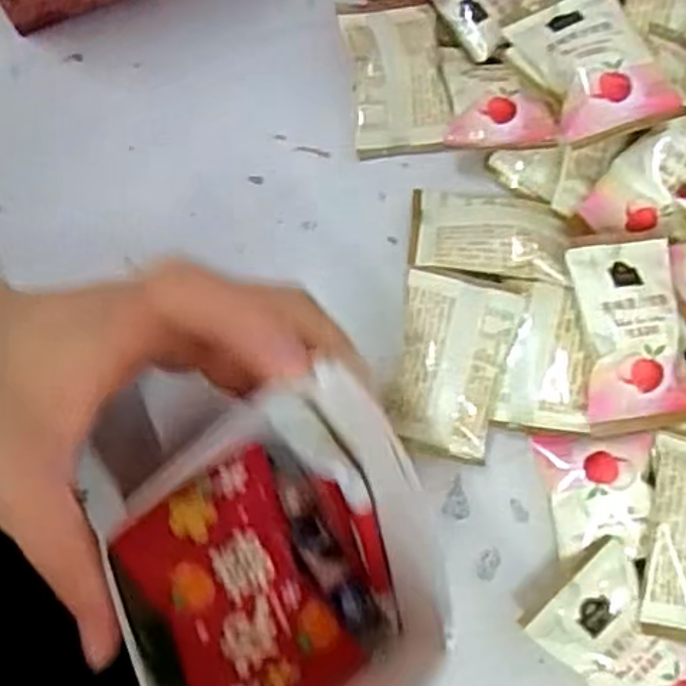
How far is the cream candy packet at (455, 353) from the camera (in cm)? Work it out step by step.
Opposite edges: (469, 278), (435, 452)
True size ≈ 6.6 cm
Size in pixels = √((469 − 435)² + (452 − 278)²) = 177 px
Focal length ≈ 850 px
Distance from the camera = focal length × true size / size in pixels = 850 × 6.6 / 177 = 31.7 cm
